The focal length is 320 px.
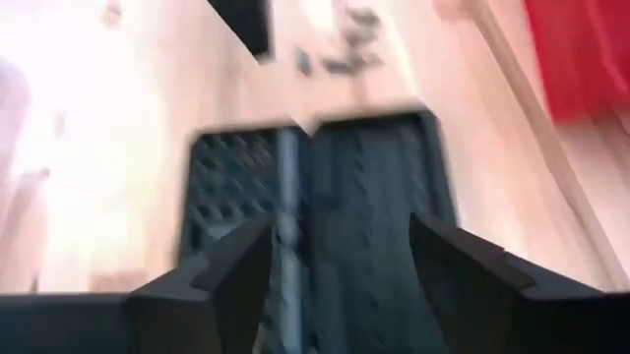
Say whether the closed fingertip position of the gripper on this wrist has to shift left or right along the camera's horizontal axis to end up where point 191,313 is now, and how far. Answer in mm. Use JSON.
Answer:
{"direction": "left", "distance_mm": 30}

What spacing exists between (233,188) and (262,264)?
0.479 feet

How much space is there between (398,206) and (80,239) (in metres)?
0.24

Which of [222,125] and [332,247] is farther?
[222,125]

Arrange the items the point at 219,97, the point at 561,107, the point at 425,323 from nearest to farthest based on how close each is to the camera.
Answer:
the point at 425,323 → the point at 561,107 → the point at 219,97

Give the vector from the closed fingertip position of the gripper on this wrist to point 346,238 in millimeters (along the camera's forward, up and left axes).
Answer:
(95, -20, -11)

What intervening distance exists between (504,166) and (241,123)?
0.661ft

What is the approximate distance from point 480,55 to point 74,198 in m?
0.35

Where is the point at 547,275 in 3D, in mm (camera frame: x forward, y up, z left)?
(66, -20, -49)

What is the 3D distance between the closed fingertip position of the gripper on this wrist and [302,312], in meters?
0.10

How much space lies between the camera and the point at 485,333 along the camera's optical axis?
0.223 feet

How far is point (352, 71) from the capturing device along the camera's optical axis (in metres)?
0.27

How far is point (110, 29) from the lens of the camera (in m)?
0.33

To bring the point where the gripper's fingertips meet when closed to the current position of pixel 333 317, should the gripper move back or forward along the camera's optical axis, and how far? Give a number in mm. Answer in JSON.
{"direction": "forward", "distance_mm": 77}

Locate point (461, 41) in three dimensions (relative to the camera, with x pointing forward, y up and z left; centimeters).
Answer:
(26.3, 11.3, -12.2)

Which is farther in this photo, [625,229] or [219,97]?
[219,97]

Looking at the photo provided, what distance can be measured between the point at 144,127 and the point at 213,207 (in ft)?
0.38

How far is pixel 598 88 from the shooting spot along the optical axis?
0.19m

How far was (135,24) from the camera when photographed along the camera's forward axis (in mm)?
330

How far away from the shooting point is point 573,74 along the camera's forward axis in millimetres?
211

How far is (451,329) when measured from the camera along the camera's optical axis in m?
0.08

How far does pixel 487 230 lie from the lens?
8.15 inches

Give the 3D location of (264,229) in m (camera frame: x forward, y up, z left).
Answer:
(0.090, -0.015, 0.014)

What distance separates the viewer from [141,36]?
32.2 centimetres

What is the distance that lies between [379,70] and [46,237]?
301 millimetres

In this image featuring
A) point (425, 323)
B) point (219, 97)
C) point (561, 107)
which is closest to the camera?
point (425, 323)

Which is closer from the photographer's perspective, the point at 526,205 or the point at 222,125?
the point at 526,205
